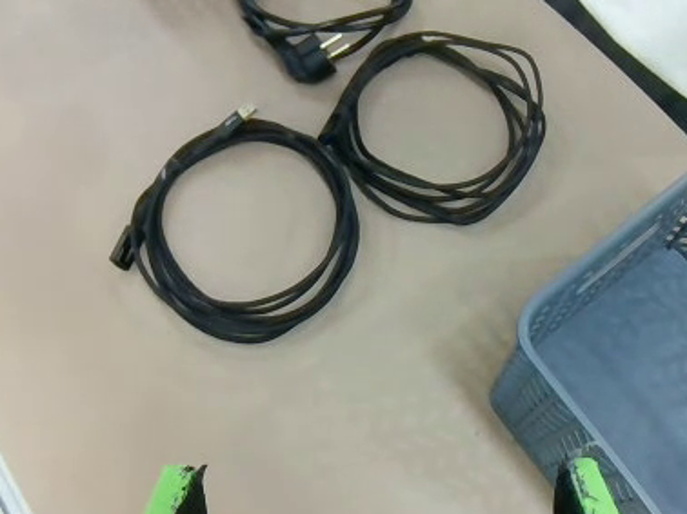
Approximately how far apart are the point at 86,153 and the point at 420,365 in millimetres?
316

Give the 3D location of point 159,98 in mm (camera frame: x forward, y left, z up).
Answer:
(531, 156, 134)

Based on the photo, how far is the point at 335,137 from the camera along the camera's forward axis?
19.73 inches

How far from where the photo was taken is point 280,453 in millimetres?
410

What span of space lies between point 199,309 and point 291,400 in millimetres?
89

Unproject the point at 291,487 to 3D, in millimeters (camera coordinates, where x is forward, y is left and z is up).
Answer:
(401, 34, -147)

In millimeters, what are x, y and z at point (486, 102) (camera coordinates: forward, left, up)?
(533, -119, 131)

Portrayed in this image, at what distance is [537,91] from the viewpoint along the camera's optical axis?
0.51m

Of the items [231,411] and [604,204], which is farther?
[604,204]

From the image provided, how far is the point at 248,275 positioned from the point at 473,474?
20.7 cm

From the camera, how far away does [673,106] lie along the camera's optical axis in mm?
570

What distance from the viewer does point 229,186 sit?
1.621 feet

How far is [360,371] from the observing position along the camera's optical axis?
1.425 ft

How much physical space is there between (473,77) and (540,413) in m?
0.31

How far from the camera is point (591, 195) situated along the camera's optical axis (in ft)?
1.63

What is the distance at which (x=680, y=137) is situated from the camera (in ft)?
1.72

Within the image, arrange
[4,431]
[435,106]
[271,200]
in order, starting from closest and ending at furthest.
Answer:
[4,431]
[271,200]
[435,106]

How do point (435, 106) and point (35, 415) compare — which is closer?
point (35, 415)

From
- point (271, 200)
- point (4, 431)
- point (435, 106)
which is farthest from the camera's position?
point (435, 106)

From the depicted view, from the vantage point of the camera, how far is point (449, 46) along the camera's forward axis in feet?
1.84

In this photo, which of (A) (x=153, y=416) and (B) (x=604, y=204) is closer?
(A) (x=153, y=416)

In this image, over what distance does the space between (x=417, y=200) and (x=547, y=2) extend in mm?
292

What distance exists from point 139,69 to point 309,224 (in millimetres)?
220
